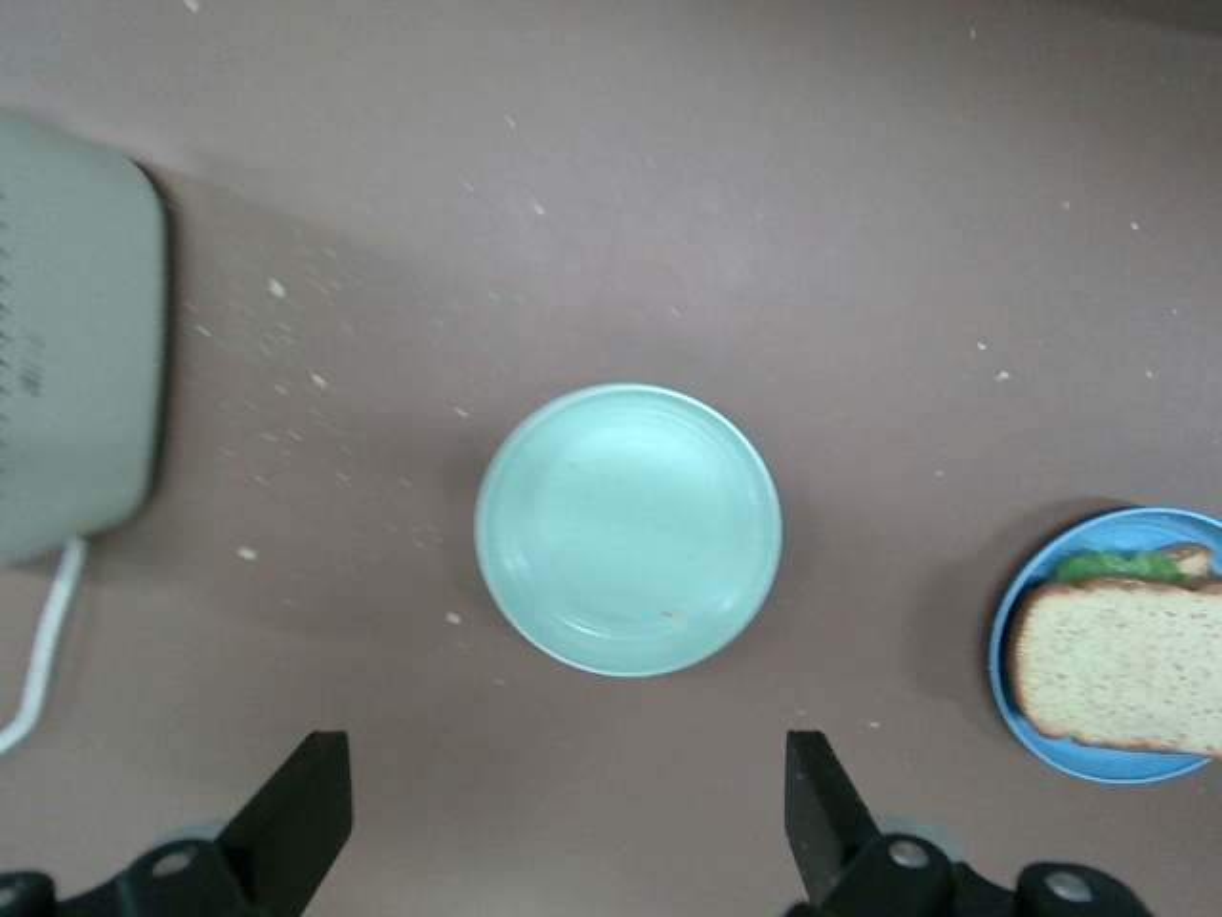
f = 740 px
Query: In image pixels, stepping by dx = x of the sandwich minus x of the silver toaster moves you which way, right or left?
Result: right
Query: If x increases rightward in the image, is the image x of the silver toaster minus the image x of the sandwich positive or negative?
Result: negative
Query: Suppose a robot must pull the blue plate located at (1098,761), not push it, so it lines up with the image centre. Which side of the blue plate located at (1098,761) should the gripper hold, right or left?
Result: left
